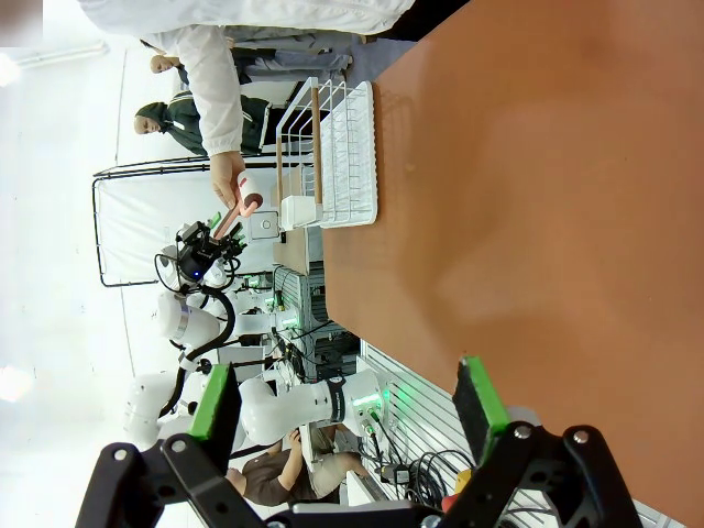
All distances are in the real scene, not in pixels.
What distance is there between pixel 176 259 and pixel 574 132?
0.844 metres

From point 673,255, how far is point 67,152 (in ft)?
12.554

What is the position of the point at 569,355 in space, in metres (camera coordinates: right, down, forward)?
(0.242, 0.094, 0.394)

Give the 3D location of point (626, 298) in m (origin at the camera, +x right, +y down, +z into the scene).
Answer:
(0.263, 0.026, 0.319)

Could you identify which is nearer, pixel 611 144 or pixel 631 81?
pixel 631 81

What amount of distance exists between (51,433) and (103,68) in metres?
3.388

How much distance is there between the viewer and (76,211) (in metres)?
2.795

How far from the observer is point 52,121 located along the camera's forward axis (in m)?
2.635

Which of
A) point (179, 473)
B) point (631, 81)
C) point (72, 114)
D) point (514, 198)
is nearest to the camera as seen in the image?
point (179, 473)

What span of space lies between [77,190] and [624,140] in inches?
143.35

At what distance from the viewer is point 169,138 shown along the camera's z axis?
9.940ft

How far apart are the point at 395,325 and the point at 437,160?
0.368 metres

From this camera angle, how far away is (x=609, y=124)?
1.038 feet

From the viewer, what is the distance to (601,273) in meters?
0.349

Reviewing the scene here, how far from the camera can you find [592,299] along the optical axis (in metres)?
0.362

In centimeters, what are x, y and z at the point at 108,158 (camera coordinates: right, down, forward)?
(-208.6, -96.3, 286.2)

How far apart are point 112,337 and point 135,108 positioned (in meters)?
1.991

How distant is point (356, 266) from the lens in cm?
106.8

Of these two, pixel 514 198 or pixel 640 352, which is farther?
pixel 514 198

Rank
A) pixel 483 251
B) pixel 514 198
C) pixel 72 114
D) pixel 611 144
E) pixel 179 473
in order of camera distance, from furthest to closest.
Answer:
pixel 72 114 → pixel 483 251 → pixel 514 198 → pixel 611 144 → pixel 179 473

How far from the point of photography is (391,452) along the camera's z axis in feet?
3.352

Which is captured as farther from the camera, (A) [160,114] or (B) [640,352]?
(A) [160,114]

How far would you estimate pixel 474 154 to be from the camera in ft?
1.779
